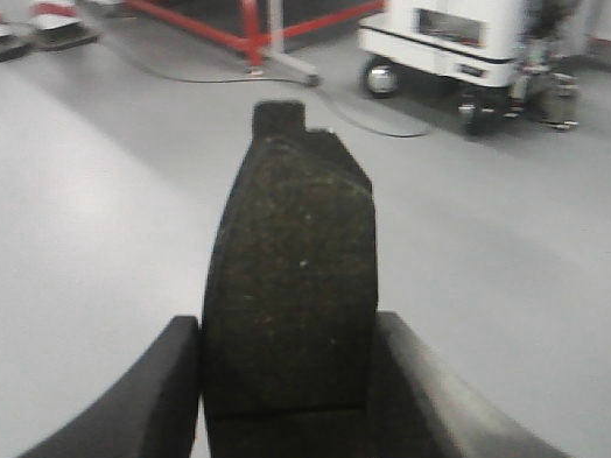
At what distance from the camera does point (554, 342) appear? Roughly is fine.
1.4 meters
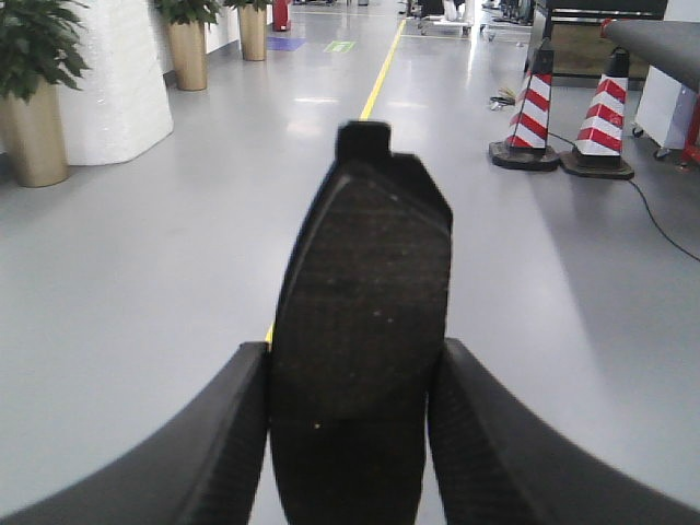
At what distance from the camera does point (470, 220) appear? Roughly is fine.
2.5 meters
